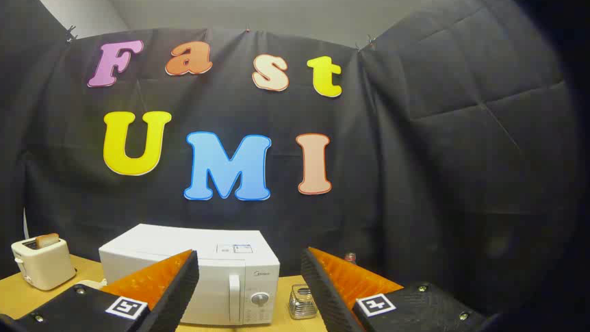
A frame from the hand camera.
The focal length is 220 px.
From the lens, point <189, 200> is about 0.782 meters away.
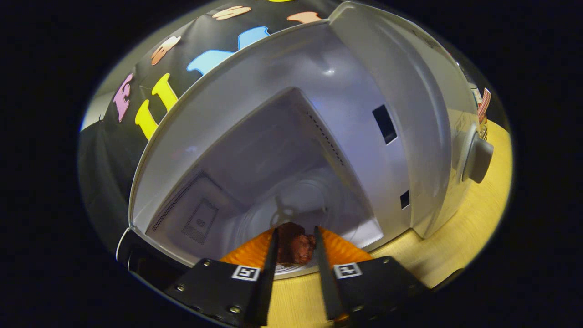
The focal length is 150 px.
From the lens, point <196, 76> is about 0.336 meters away.
